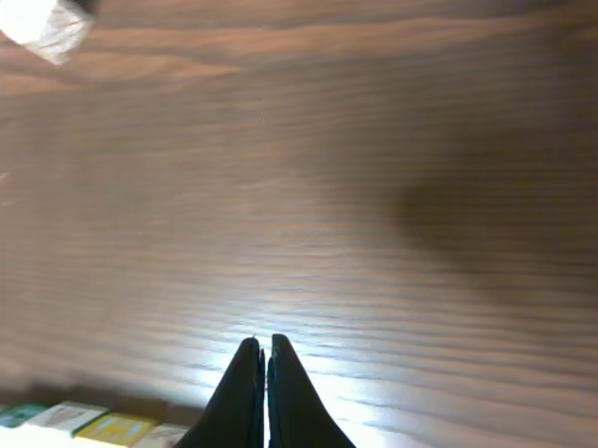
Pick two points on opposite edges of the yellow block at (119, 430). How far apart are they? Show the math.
True size: about 3.4 cm
Opposite edges: (80, 430), (147, 430)
Apparent size = 147 - 80 = 67 px
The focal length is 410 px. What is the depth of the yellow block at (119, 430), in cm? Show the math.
Depth = focal length * true size / apparent size = 410 * 3.4 / 67 = 20.8 cm
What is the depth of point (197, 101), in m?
0.212
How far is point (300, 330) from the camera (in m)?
0.189
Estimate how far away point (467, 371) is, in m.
0.167
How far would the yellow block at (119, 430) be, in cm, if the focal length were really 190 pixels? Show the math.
Depth = focal length * true size / apparent size = 190 * 3.4 / 67 = 9.6 cm
